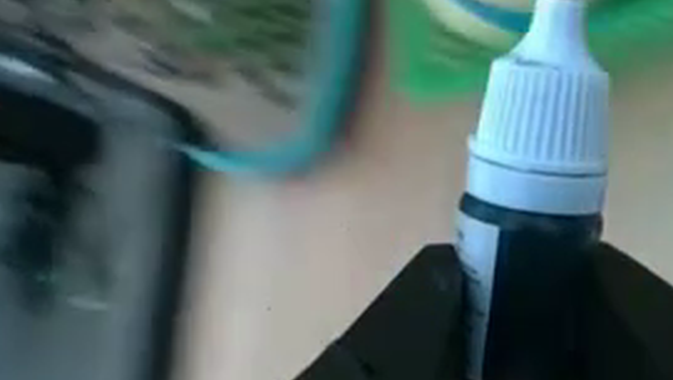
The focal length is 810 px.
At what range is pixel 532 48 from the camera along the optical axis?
9.1cm

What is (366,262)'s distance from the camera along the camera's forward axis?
1.171ft

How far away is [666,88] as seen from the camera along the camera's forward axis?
260mm

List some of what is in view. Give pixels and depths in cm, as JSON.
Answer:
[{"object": "small dropper bottle", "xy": [532, 209], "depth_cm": 9.0}]

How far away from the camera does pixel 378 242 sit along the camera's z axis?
35.3 cm

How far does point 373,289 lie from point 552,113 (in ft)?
0.879

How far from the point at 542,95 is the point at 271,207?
1.083ft

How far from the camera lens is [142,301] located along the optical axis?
0.460 meters

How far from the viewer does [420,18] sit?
279 millimetres

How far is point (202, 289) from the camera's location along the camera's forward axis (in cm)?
44.7

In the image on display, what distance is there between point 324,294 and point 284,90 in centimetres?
9.5

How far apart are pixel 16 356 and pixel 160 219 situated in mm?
2363

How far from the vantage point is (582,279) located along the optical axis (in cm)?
9.3

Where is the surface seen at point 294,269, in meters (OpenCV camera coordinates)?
(-0.018, 0.037, 0.393)

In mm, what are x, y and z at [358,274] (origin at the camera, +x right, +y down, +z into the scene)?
(11, 37, 360)
